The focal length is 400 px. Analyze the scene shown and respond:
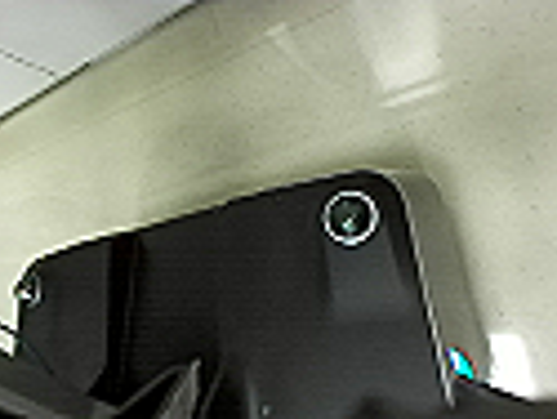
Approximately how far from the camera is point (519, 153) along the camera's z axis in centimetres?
59.1

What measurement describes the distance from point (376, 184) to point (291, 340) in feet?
0.585

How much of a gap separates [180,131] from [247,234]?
1.726 ft

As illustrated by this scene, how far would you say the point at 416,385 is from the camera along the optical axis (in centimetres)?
35.0

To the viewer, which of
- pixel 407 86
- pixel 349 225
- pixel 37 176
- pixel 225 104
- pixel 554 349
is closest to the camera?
pixel 349 225

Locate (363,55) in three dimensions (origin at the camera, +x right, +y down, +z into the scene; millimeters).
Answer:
(150, -275, 724)

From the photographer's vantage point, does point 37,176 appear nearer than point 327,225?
No

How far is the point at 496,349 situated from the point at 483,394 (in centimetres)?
53.2

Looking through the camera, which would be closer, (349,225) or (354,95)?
(349,225)

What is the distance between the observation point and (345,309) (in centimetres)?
39.3

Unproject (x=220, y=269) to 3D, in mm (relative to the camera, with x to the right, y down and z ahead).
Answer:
(-68, 70, 467)

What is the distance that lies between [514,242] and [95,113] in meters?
1.005

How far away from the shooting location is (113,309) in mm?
559

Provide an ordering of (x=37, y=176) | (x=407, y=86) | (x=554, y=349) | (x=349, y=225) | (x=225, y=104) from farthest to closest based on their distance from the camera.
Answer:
(x=37, y=176), (x=225, y=104), (x=407, y=86), (x=554, y=349), (x=349, y=225)

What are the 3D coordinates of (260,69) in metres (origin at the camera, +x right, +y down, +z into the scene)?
(-0.037, -0.287, 0.821)

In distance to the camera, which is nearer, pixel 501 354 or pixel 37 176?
pixel 501 354

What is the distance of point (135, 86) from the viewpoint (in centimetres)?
100.0

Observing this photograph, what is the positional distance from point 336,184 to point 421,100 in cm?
34.0

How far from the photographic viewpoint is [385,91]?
0.697 meters

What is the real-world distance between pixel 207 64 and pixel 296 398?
732 millimetres

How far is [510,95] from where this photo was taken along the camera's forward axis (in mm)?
608

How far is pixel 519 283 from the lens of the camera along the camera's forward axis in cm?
57.2

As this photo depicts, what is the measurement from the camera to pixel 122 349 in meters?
0.553
